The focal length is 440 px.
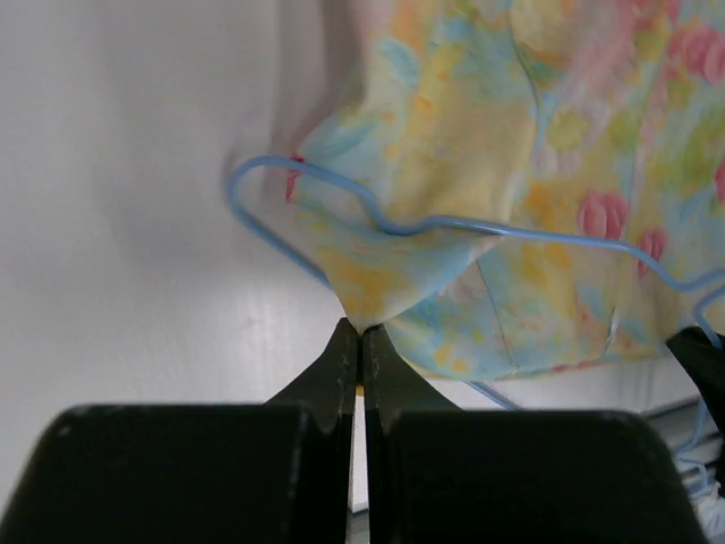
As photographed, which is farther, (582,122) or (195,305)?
(582,122)

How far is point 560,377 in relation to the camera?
0.275 m

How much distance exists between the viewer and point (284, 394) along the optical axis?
8.6 centimetres

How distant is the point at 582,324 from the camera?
25.2 centimetres

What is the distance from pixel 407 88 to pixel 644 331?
212 mm

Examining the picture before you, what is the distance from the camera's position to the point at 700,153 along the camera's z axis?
0.248 meters

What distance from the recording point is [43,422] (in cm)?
18.2

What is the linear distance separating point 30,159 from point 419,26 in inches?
6.05

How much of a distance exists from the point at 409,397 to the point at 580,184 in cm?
19.3

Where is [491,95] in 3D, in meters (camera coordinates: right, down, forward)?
(0.057, -0.079, 0.197)

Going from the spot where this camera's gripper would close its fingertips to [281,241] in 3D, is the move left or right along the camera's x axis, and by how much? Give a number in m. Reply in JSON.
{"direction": "left", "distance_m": 0.033}

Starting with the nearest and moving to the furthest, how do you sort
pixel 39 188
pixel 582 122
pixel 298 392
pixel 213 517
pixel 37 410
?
1. pixel 213 517
2. pixel 298 392
3. pixel 39 188
4. pixel 37 410
5. pixel 582 122

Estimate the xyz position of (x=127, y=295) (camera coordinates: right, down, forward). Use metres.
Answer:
(-0.095, 0.009, 0.178)

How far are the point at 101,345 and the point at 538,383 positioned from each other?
235 mm

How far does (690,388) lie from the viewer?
0.321 metres

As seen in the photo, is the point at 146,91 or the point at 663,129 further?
the point at 663,129

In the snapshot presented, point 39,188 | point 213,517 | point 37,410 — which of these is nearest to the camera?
point 213,517

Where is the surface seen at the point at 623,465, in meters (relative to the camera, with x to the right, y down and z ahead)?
(0.019, 0.014, 0.032)

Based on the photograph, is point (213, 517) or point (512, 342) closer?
point (213, 517)

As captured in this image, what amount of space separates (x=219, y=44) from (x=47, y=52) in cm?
5.5

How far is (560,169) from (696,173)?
0.314 ft

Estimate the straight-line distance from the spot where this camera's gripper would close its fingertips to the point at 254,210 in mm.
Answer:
70

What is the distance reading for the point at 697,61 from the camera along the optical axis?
0.229 m

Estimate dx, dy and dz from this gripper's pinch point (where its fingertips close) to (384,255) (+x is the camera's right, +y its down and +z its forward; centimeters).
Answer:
(1.0, -2.5, 2.7)

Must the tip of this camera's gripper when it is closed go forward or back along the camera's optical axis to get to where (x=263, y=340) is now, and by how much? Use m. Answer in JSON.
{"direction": "forward", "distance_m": 0.053}

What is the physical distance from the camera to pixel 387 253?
0.179 metres

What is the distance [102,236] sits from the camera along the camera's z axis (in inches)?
6.65
